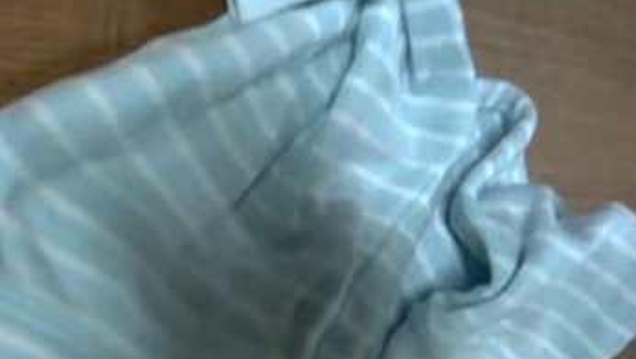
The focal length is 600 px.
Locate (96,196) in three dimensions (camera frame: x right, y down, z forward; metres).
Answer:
(-0.049, 0.004, 0.127)

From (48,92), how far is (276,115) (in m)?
0.056

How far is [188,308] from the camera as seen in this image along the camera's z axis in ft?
0.468

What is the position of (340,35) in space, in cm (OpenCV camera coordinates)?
(0.5, -3.7, 15.6)

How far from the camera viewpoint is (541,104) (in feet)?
0.743

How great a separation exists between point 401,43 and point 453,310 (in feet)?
0.264

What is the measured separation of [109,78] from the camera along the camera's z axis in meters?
0.120

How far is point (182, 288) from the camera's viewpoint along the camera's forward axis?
141 mm

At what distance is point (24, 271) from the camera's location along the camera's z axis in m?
0.117

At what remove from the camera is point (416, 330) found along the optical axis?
0.185 m

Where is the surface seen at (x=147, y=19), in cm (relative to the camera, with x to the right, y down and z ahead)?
(-3.9, -3.7, 13.5)

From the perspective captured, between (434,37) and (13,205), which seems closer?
(13,205)

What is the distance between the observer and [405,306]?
184mm

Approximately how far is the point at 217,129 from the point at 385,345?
0.085 meters

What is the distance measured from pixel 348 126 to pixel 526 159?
0.300ft

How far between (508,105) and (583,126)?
0.190 ft

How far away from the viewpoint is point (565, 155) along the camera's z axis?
0.781 ft

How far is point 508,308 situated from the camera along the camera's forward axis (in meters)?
0.189

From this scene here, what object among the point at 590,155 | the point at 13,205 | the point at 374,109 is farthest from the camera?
the point at 590,155

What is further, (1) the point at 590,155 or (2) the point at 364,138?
(1) the point at 590,155

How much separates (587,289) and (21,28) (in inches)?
6.97

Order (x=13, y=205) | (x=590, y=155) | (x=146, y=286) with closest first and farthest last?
1. (x=13, y=205)
2. (x=146, y=286)
3. (x=590, y=155)
